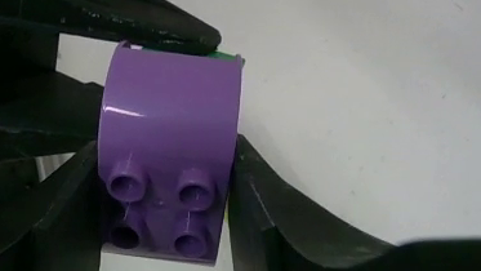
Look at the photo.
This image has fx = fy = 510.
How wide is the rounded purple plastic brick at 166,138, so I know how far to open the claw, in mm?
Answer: 32 mm
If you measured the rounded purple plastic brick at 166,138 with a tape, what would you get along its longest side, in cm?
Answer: 5.2 cm
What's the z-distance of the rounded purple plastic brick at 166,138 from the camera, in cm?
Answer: 12.0 cm
